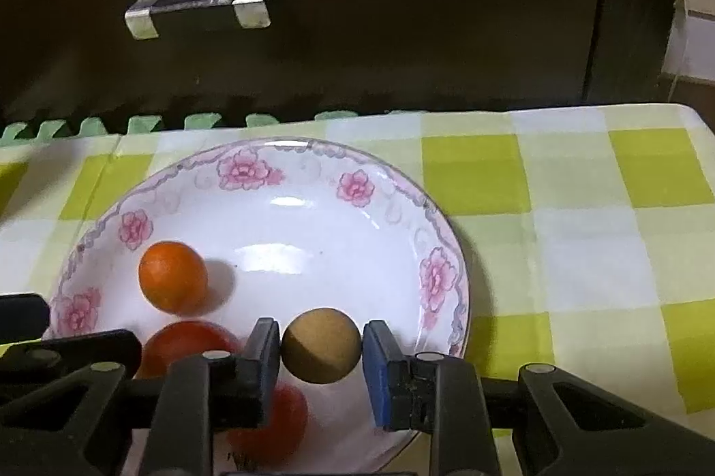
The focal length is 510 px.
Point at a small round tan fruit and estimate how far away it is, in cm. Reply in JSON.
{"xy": [321, 346], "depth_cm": 13.2}
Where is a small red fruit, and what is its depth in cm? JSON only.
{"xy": [287, 423], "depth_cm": 16.3}
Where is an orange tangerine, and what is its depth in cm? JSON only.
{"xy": [172, 276], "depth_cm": 21.2}
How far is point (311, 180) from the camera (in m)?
0.249
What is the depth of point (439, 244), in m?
0.200
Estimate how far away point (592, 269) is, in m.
0.211
